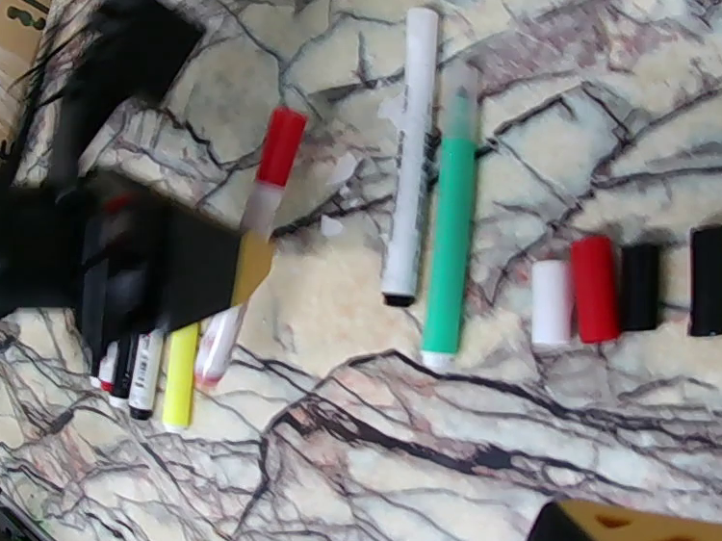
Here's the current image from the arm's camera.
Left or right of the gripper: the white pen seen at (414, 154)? To line up with the white pen seen at (414, 154), the gripper must shift right.
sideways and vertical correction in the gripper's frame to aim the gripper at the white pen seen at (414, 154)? The sideways and vertical offset from the gripper's axis to the white pen seen at (414, 154) is 2.4in right and 1.4in down.
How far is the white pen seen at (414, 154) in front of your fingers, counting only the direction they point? Moving straight along its axis, the tool tip reaches the level of the white pen seen at (414, 154) after 8.0in.
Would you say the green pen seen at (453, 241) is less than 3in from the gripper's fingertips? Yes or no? No
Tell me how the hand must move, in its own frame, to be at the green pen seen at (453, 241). Measured from the fingertips in the tool frame, the green pen seen at (453, 241) lies 2.9in right, 2.3in down and 6.5in forward.
